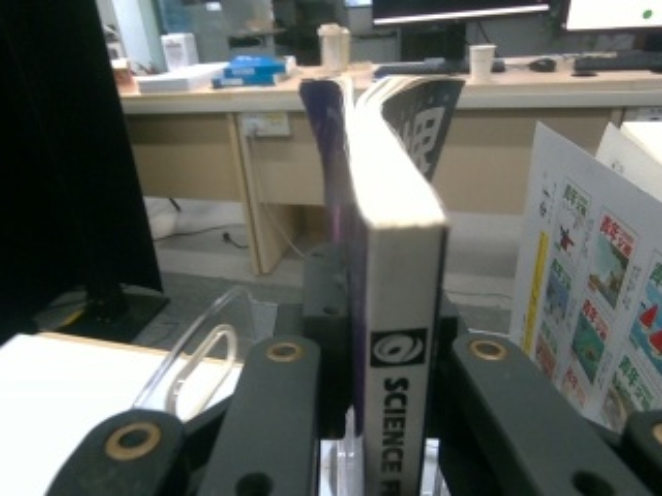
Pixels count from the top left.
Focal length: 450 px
which farther the spot at pixel (466, 468) vs the spot at pixel (89, 153) ... spot at pixel (89, 153)
which farther the spot at pixel (7, 180) vs the spot at pixel (423, 308) ... spot at pixel (7, 180)
which farther the spot at pixel (67, 242) vs the spot at pixel (495, 83) ... spot at pixel (67, 242)
estimated depth of the spot at pixel (623, 209) (metres) ... 0.15
distance from the spot at pixel (423, 308) to the spot at pixel (89, 153) (metres) ... 1.50
